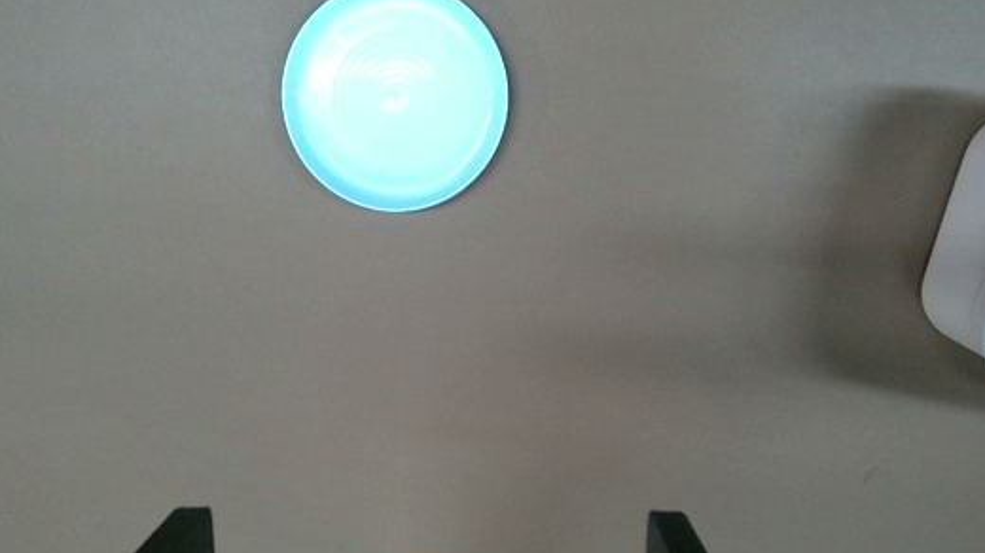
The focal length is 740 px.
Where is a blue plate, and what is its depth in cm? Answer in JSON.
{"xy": [396, 78], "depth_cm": 59.9}
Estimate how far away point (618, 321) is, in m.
0.639
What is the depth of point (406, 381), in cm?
65.7
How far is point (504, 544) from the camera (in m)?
0.683
